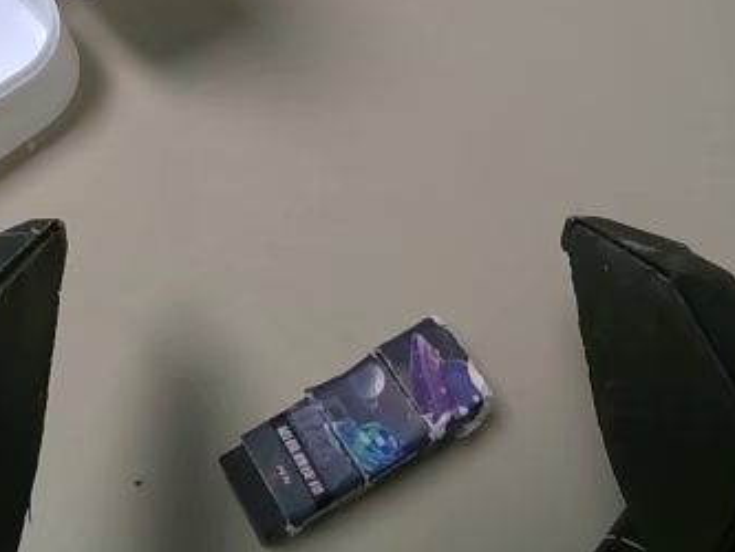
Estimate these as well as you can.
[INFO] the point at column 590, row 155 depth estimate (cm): 17
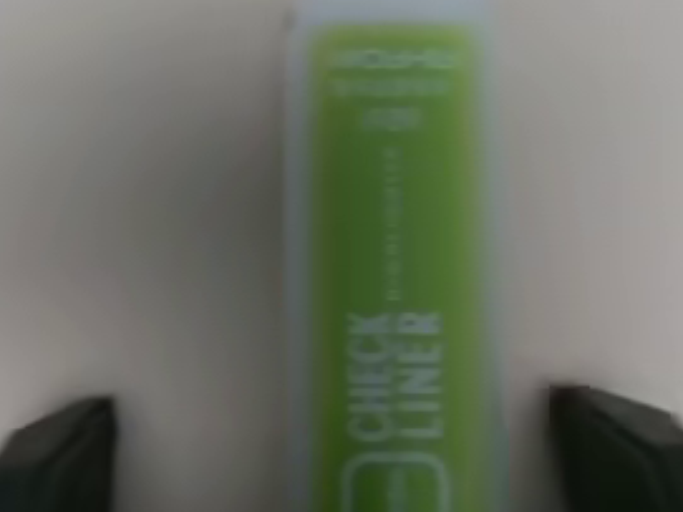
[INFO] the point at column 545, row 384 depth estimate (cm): 12
